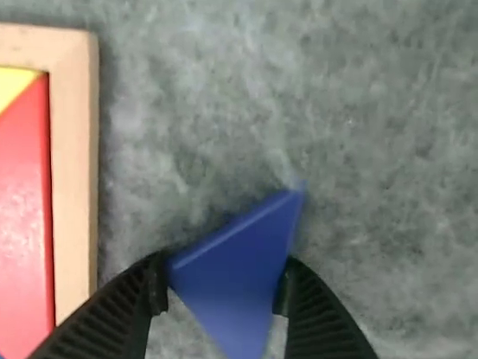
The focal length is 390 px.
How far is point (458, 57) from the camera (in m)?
0.101
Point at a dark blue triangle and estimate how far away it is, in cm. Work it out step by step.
Position in the image: (236, 275)
Opposite edges: (169, 259), (276, 287)
Size in the image = √((276 − 169)² + (287 − 259)²) = 111 px
Real size ≈ 3.2 cm
Distance from the camera = focal length × real size ÷ size in the image = 390 × 3.2 ÷ 111 = 11.2 cm
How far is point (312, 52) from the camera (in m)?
0.100
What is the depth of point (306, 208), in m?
0.112
